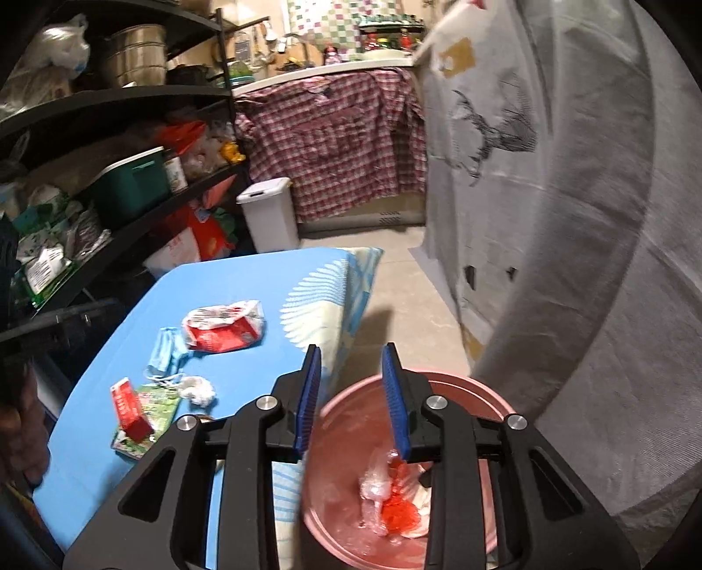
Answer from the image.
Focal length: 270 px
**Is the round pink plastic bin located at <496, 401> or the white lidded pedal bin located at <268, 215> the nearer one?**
It looks like the round pink plastic bin is nearer.

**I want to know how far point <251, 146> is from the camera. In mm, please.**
1070 mm.

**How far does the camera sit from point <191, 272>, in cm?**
About 55.5 cm from the camera.

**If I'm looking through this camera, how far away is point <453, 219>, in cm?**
Close to 71.4 cm.

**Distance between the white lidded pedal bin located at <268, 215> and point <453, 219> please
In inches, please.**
That's roughly 28.5 in.

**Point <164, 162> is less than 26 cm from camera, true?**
Nope

